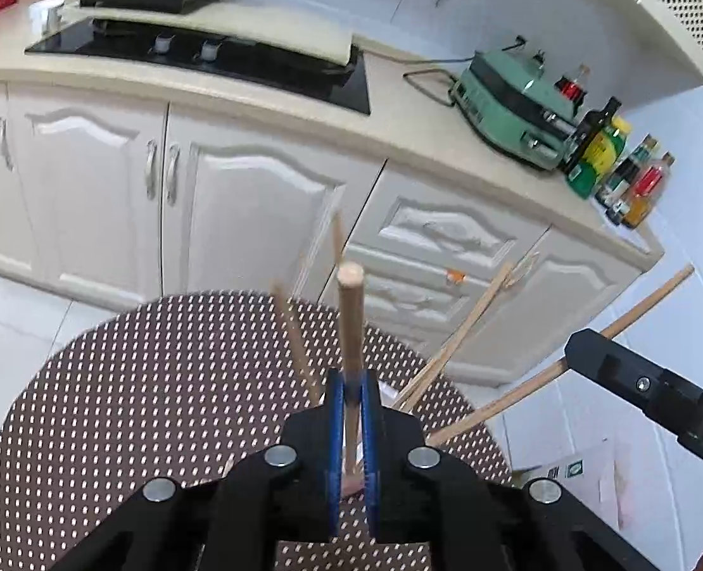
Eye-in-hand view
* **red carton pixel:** not in frame
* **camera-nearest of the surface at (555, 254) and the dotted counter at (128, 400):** dotted counter at (128, 400)
